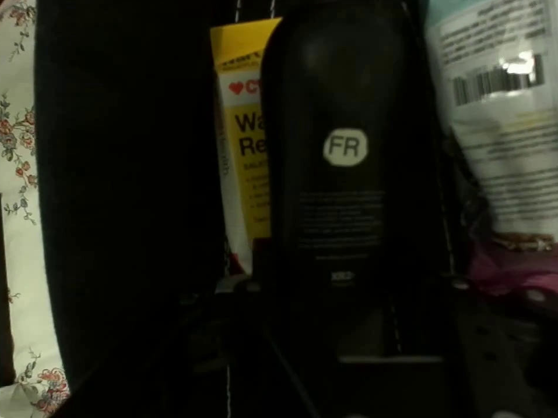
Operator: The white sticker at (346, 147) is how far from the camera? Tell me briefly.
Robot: That's 136 mm.
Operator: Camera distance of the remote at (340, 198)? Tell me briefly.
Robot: 140 mm from the camera.
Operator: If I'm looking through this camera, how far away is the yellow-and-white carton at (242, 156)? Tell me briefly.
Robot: Looks like 162 mm.
